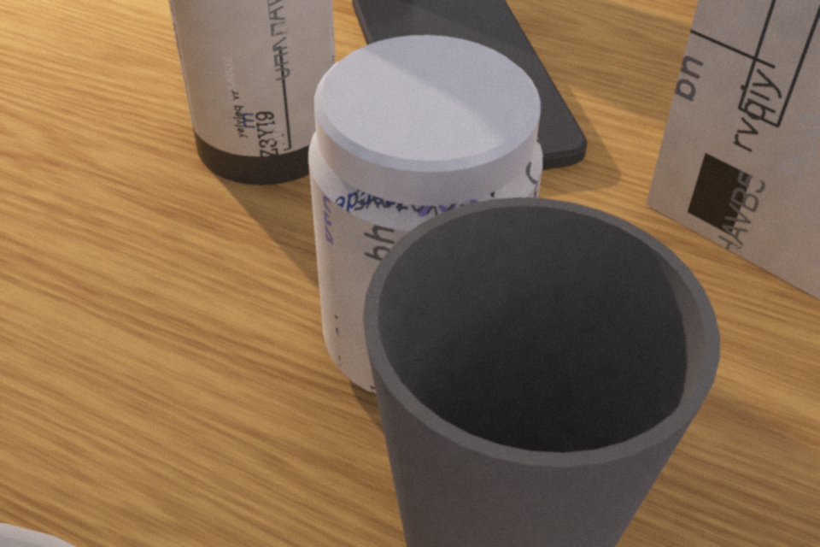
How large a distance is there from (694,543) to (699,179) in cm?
13.8

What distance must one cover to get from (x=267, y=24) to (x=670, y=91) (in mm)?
195

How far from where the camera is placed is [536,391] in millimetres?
254

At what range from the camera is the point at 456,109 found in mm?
248

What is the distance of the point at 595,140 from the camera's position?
1.319 ft

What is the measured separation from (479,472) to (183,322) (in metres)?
0.179

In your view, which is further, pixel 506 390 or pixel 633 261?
pixel 506 390

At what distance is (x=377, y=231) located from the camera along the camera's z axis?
0.813 feet

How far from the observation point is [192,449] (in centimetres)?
29.2

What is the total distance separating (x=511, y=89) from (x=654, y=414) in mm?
95

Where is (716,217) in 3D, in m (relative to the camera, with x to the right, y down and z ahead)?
(0.114, -0.021, 0.351)

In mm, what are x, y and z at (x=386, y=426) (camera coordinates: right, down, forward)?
(-5, 32, 199)

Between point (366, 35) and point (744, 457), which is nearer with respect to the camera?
point (744, 457)

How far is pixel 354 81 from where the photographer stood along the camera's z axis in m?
0.256

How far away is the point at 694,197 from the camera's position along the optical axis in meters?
0.354

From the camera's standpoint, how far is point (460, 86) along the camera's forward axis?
0.255m

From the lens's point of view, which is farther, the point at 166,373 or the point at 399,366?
the point at 166,373
